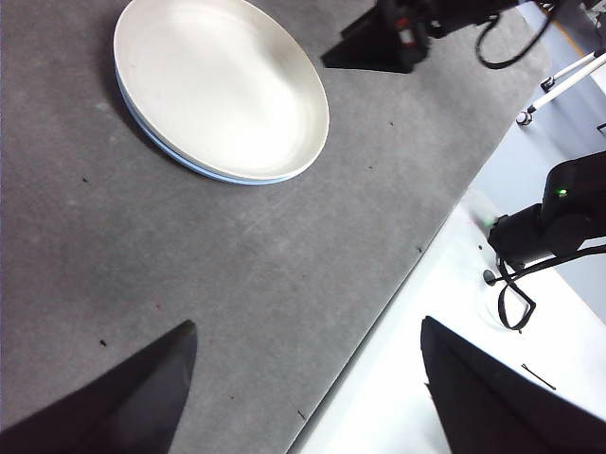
Question: tell me up or down in the wrist image to point at the white plate near (218,79)
Answer: up

Question: How far must you still advance to be level with the white plate near (218,79)? Give it in centimeters. A rough figure will do.
Answer: 34

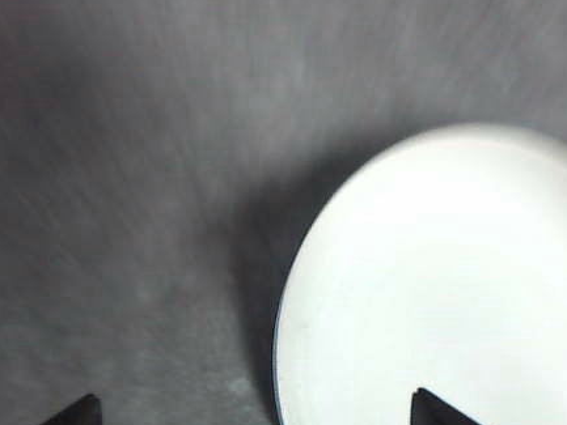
Question: How far must you still advance to be level with the white plate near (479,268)? Give it in centimeters. A rough figure will do.
Answer: 17

